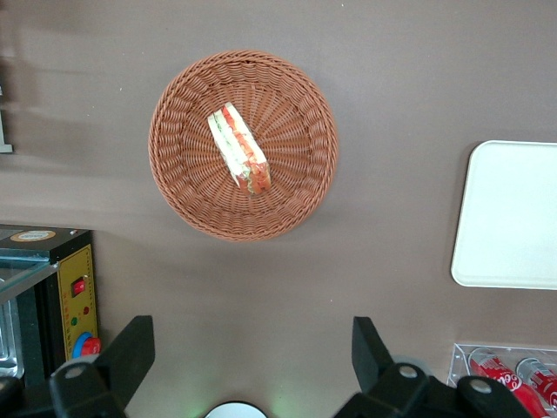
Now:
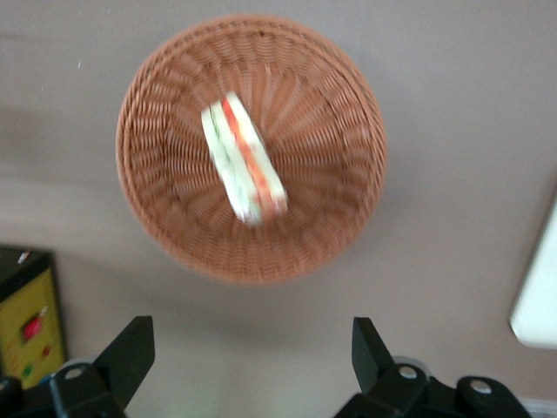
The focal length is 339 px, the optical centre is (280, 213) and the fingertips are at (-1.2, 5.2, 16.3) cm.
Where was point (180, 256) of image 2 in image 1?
[193, 222]
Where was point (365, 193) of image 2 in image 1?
[326, 168]
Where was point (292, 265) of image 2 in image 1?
[277, 225]
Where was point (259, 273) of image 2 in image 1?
[252, 233]
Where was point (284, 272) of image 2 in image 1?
[270, 230]
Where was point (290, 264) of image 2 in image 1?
[275, 225]
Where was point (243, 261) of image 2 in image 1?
[240, 226]
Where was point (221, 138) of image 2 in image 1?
[222, 130]
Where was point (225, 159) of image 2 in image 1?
[226, 143]
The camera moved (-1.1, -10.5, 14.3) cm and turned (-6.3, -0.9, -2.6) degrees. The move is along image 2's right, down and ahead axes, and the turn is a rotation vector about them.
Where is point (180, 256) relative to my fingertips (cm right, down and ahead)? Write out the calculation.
Same point in image 1: (193, 222)
Lens distortion: small
Corrected for the turn = (193, 222) rotated by (6.3, 0.9, 2.6) degrees = (199, 181)
Parallax in y = 181 - 256 = -75 px
Pixels from centre = 181 - 213 = -32 px
Depth = (focal length · move down - pixels from centre · move ahead) / parallax = (339 · (-10.5) - (-32) · 14.3) / (-75) = (-3559.5 - (-457.6)) / (-75) = -3101.9 / (-75) = 41.4 cm
Right of the camera = (x - centre x) · depth / focal length = (180 - 280) · 41.4 / 339 = -12.2 cm
Down from the camera = (y - centre y) · depth / focal length = (256 - 213) · 41.4 / 339 = 5.3 cm
Offset = (right, down, depth) - fingertips = (-12.2, 5.3, 41.4) - (-1.2, 5.2, 16.3) = (-11.0, 0.1, 25.1) cm
Would the fingertips close on that exact spot? no
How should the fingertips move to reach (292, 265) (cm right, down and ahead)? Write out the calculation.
Same point in image 1: (277, 225)
Lens distortion: small
Corrected for the turn = (277, 225) rotated by (6.3, 0.9, 2.6) degrees = (283, 188)
Parallax in y = 188 - 265 = -77 px
Pixels from centre = 188 - 213 = -25 px
Depth = (focal length · move down - pixels from centre · move ahead) / parallax = (339 · (-10.5) - (-25) · 14.3) / (-77) = (-3559.5 - (-357.5)) / (-77) = -3202 / (-77) = 41.6 cm
Right of the camera = (x - centre x) · depth / focal length = (292 - 280) · 41.6 / 339 = 1.5 cm
Down from the camera = (y - centre y) · depth / focal length = (265 - 213) · 41.6 / 339 = 6.4 cm
Offset = (right, down, depth) - fingertips = (1.5, 6.4, 41.6) - (-1.2, 5.2, 16.3) = (2.7, 1.2, 25.3) cm
Would the fingertips close on that exact spot? no
